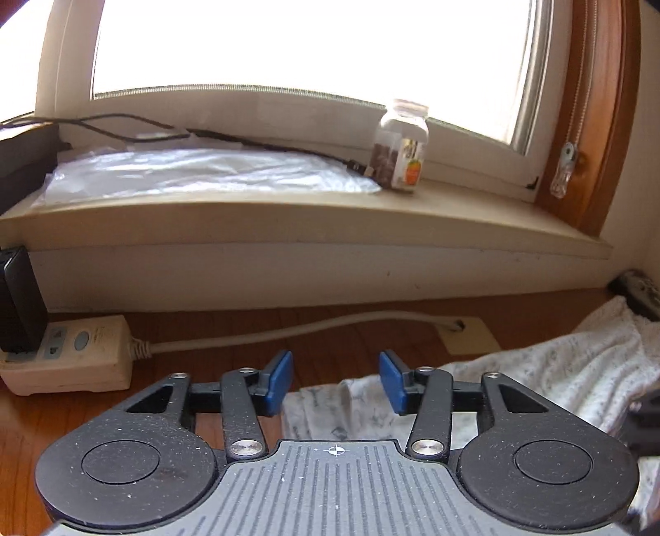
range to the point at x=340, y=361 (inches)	9.3
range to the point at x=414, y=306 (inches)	12.6
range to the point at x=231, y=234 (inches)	7.3
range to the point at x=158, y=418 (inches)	2.5
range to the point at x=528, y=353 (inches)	9.2
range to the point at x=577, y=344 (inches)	9.7
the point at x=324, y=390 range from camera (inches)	7.6
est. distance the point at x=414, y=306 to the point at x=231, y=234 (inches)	8.2
